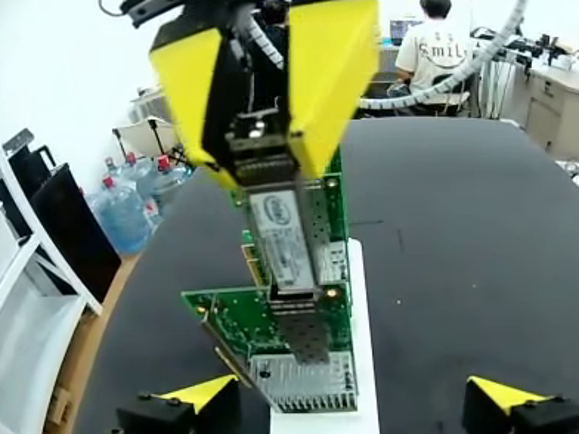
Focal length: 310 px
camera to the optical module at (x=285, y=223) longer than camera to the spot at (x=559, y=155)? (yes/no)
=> No.
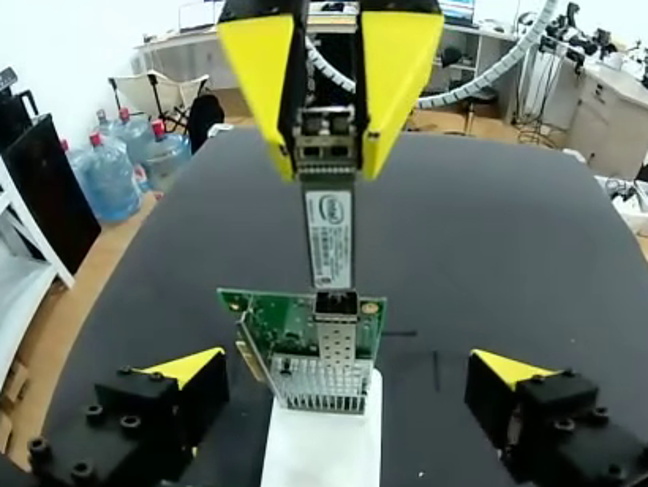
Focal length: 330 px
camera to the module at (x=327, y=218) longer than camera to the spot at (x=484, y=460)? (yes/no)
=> No.
